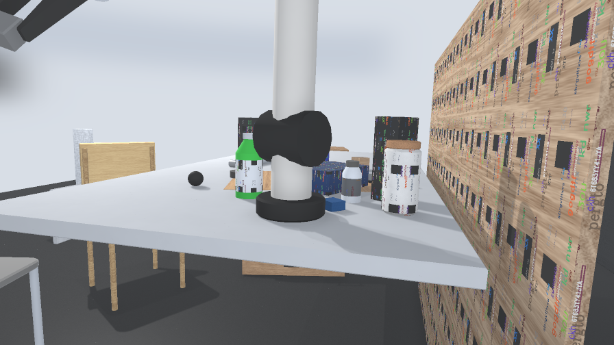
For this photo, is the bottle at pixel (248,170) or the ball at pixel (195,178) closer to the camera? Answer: Looking at the bottle at pixel (248,170) and the ball at pixel (195,178), what sits nearer the lens is the bottle.
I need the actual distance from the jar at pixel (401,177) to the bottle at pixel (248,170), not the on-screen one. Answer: The bottle at pixel (248,170) lies at a distance from the jar at pixel (401,177) of about 13.0 in.
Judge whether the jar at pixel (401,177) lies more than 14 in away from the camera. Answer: Yes.
